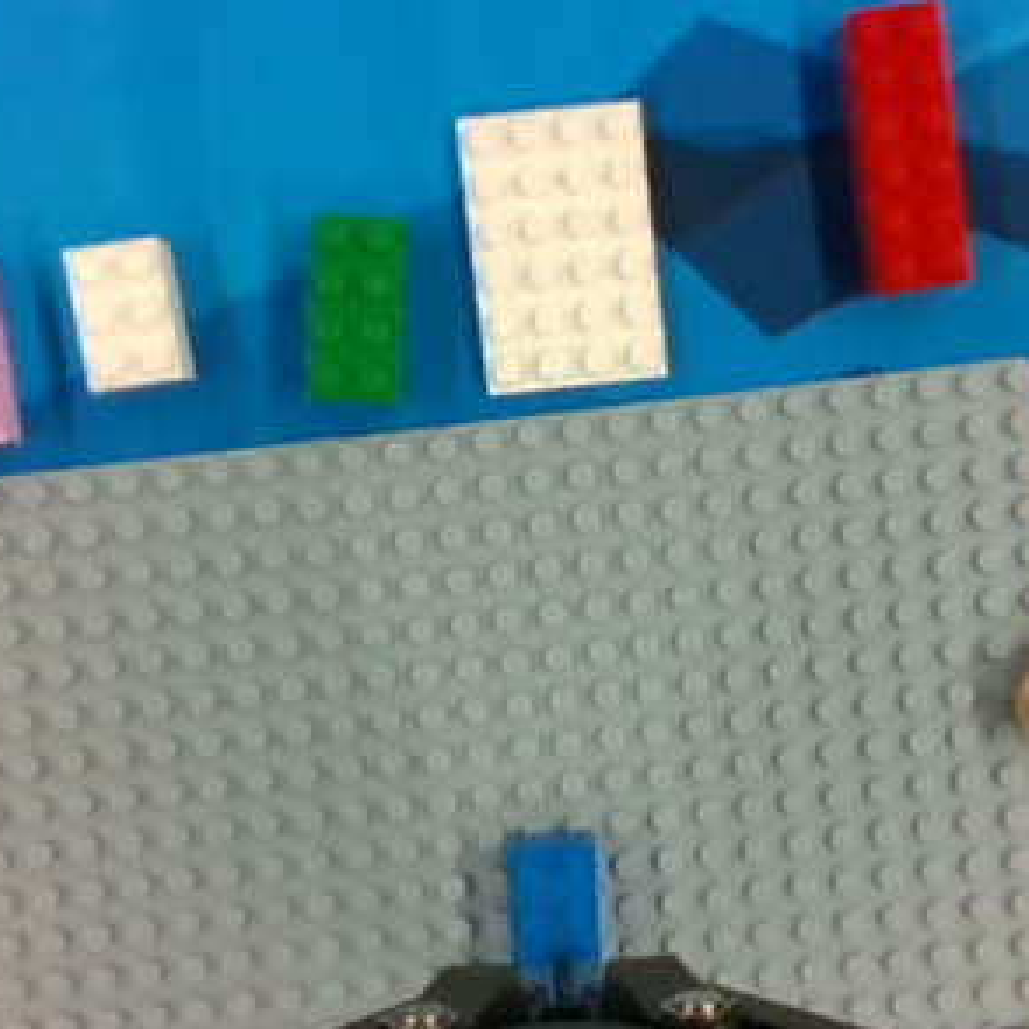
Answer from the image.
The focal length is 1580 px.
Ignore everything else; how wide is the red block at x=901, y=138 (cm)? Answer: approx. 1.7 cm
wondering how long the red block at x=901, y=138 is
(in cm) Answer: approx. 4.7 cm
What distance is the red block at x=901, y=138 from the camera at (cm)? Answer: approx. 27.0 cm
